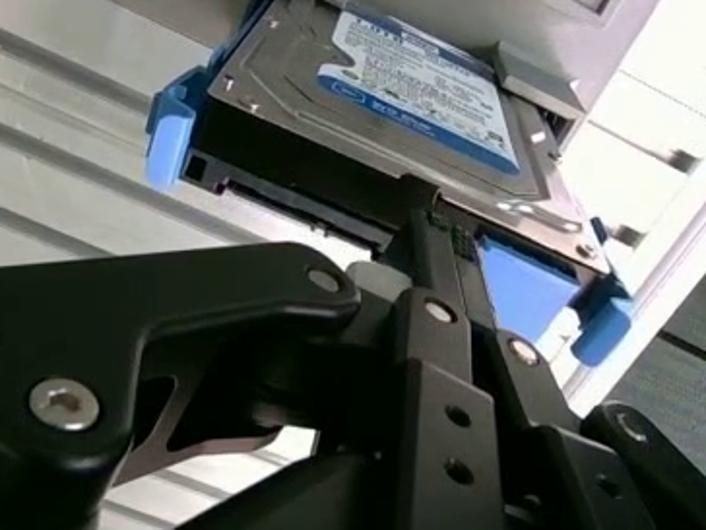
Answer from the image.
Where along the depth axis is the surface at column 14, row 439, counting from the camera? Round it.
approximately 7 cm
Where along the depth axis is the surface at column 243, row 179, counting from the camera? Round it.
approximately 17 cm
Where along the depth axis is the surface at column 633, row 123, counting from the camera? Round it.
approximately 32 cm
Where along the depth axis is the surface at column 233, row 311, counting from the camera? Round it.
approximately 10 cm
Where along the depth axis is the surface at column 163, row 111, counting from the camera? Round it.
approximately 16 cm
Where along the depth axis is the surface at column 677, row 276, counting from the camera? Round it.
approximately 35 cm
